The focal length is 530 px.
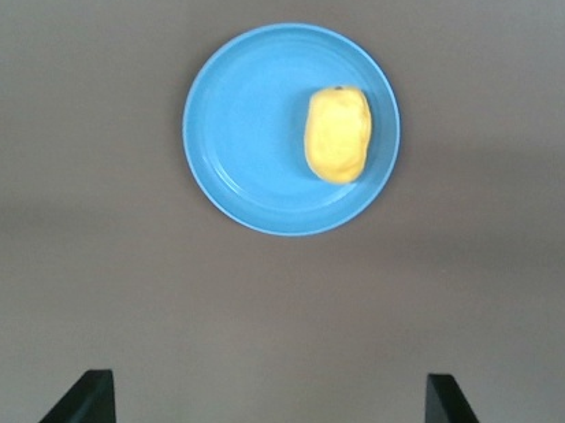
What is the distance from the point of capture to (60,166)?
0.520 meters

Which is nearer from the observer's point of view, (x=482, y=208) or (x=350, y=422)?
(x=482, y=208)

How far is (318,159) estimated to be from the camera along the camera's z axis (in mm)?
472

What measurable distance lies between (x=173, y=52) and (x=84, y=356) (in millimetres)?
345

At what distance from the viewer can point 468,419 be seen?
0.398 feet

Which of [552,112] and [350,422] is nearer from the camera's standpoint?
[552,112]

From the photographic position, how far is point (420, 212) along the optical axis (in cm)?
53.2

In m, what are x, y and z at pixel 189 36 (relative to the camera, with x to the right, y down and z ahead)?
(-0.084, -0.158, 0.476)

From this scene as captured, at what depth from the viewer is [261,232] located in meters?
0.522

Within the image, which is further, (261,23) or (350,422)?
(350,422)

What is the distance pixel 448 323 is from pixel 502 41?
0.299m

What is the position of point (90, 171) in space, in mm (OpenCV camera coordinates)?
(-185, -39, 522)

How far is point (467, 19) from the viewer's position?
0.467m

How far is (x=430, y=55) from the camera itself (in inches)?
18.84

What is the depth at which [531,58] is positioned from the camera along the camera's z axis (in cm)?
47.8

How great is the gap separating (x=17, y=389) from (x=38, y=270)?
156 millimetres

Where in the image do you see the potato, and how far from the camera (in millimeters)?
(337, 134), 458 millimeters

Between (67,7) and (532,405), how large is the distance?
0.650 metres
